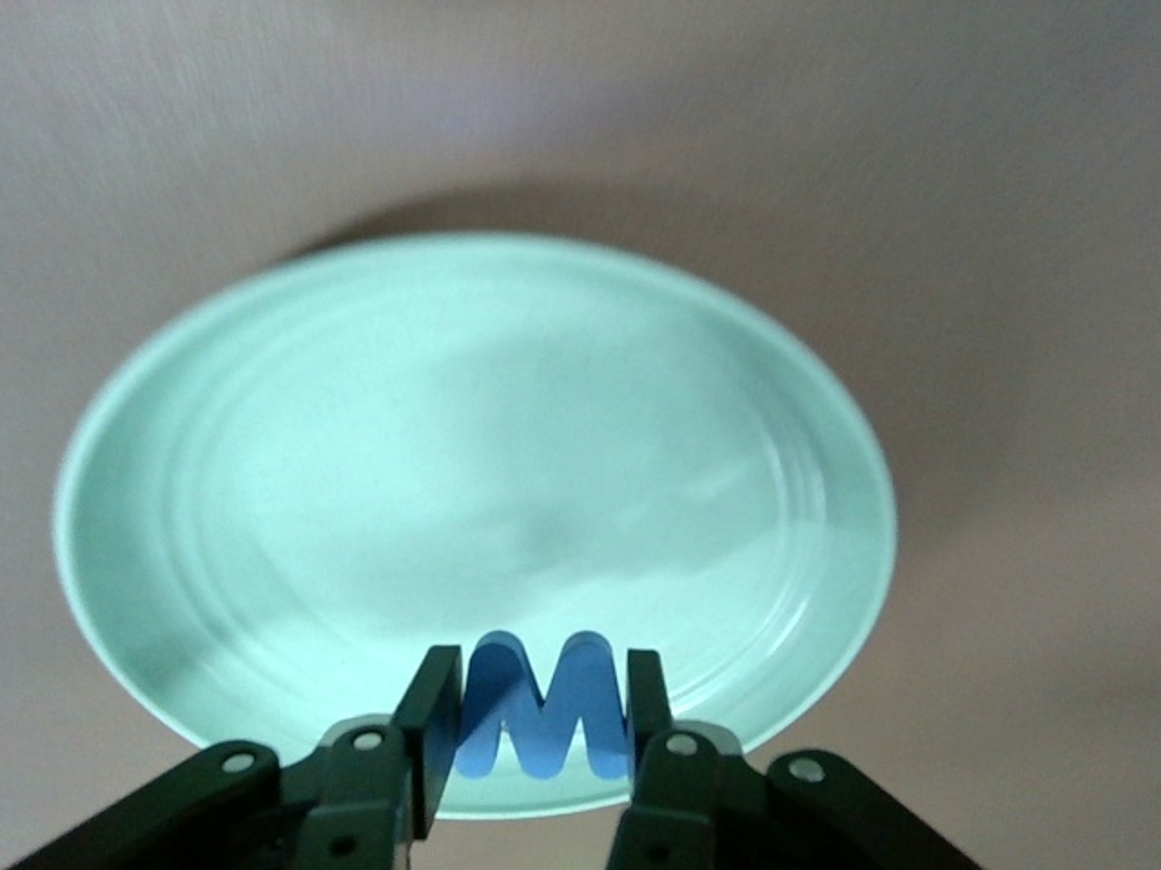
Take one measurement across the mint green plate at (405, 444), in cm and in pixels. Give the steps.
True size ≈ 17.8 cm
Edges: (58, 507), (890, 484)
Size in pixels = √((890 - 58)² + (507 - 484)²) = 832 px
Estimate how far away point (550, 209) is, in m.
0.14
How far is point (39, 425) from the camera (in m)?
0.17
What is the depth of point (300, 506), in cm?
18.1
